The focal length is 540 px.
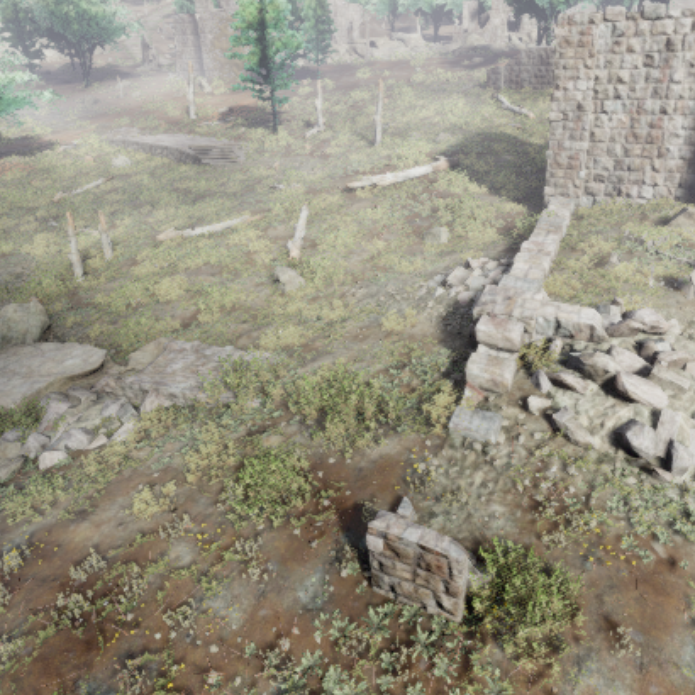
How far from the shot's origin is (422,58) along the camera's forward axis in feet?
164

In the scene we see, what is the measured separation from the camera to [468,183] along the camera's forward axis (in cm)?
2167

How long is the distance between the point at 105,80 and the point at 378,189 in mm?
59717

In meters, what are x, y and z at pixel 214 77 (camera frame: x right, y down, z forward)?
(-14.57, -29.95, 58.27)

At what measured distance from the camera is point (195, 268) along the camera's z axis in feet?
61.1

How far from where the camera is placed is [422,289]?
14.9 metres

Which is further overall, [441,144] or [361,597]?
[441,144]

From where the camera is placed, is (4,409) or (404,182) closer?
(4,409)

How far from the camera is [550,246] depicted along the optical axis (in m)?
14.0

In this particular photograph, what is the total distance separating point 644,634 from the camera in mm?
7077

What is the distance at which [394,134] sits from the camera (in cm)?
3279

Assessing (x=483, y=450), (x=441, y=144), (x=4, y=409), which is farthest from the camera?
(x=441, y=144)

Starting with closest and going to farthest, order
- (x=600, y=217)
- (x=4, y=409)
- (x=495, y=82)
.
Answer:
1. (x=4, y=409)
2. (x=600, y=217)
3. (x=495, y=82)

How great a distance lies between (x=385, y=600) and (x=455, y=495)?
73.1 inches

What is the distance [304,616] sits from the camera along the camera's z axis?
313 inches

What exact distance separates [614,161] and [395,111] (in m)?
23.2

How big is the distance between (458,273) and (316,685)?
32.8 ft

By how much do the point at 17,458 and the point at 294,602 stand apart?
6.85 m

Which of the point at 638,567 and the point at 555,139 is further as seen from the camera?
the point at 555,139

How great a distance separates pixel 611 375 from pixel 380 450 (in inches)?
170

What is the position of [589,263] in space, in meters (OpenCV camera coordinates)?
(6.65, -2.32, 14.08)

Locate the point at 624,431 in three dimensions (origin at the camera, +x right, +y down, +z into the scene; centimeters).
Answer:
(458, 136, 874)

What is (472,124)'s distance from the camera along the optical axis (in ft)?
99.0
